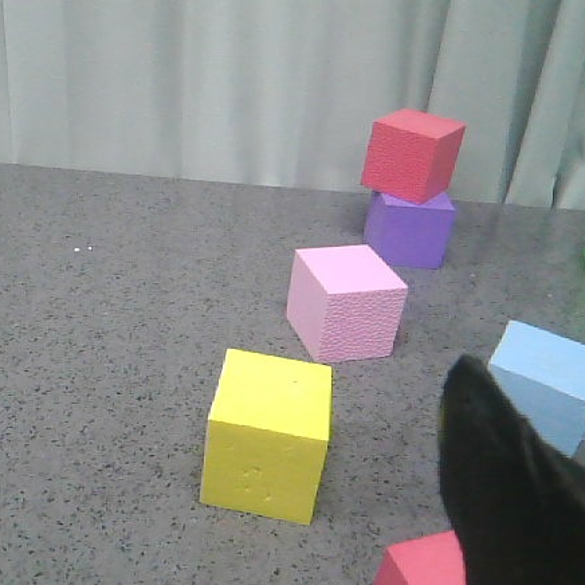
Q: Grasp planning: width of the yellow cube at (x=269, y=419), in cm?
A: Roughly 5.8 centimeters.
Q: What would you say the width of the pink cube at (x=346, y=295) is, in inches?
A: Something like 3.5 inches.
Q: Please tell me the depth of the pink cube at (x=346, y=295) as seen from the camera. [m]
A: The camera is 0.442 meters from the pink cube at (x=346, y=295).
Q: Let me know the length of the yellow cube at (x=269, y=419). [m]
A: Somewhere around 0.083 meters.
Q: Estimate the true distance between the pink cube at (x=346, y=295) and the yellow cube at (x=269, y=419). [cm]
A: 14.3 centimeters or so.
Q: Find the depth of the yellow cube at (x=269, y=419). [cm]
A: It's 32.7 centimeters away.
